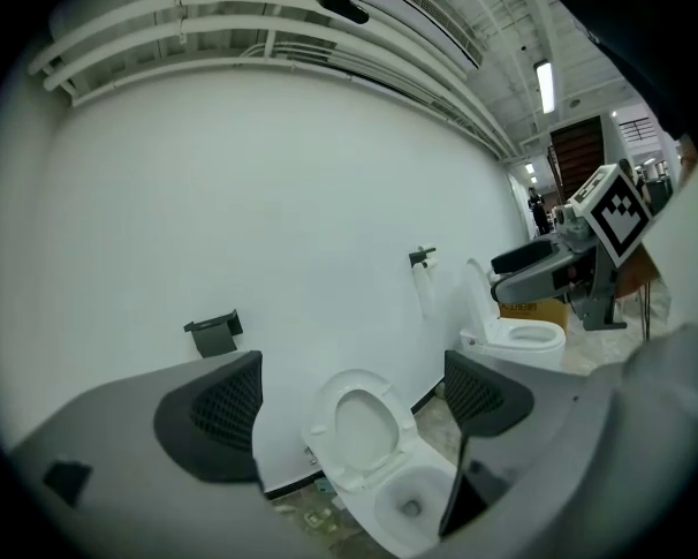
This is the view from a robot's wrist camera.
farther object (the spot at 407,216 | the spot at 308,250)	the spot at 407,216
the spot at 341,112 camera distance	84.9 centimeters
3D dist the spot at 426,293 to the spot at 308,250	72.9 centimeters
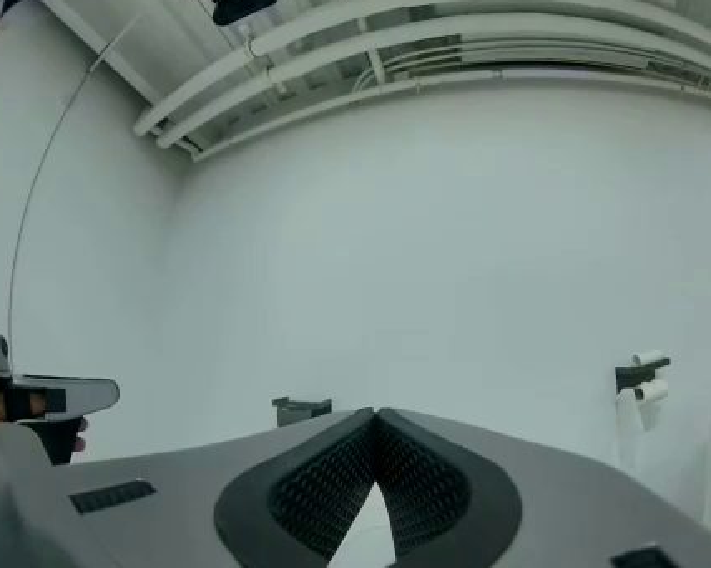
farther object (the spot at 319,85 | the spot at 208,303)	the spot at 319,85
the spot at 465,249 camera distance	81.0 centimeters
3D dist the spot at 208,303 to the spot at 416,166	115.2 centimeters
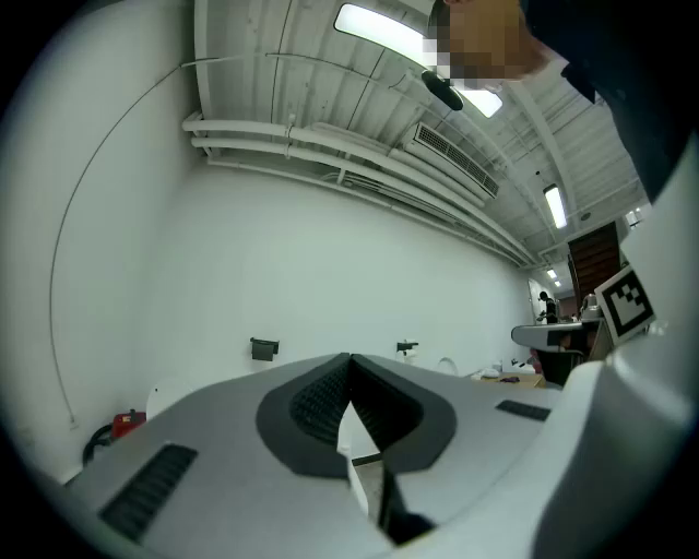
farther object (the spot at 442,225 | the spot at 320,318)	the spot at 442,225
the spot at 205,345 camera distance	85.8 centimeters
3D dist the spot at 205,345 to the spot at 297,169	173.9 centimeters
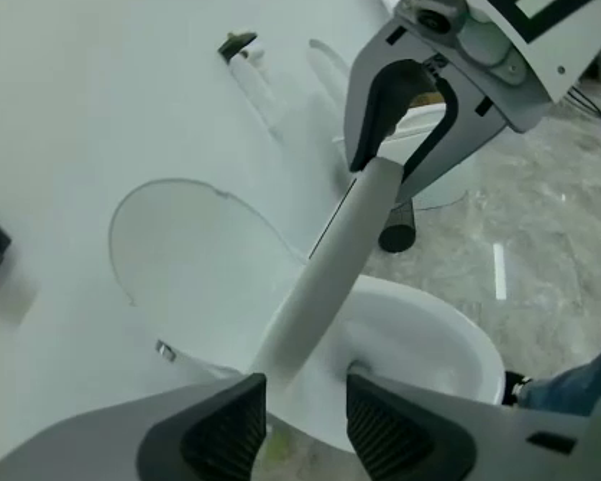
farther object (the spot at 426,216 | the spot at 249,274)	the spot at 426,216
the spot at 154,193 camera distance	38.1 centimeters
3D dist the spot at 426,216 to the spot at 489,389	99.0 centimeters
